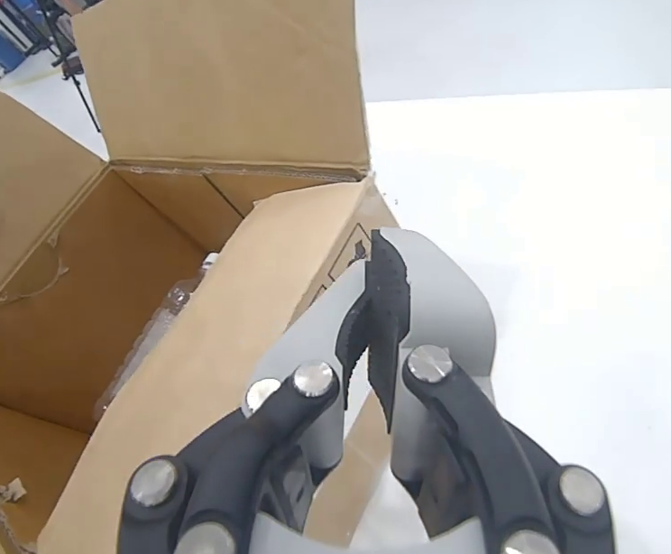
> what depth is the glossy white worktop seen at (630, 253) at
29.1 cm.
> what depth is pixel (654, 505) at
21.6 cm.
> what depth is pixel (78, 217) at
40.2 cm.
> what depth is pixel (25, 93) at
438.7 cm.
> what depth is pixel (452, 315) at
9.6 cm.
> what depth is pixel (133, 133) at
37.2 cm.
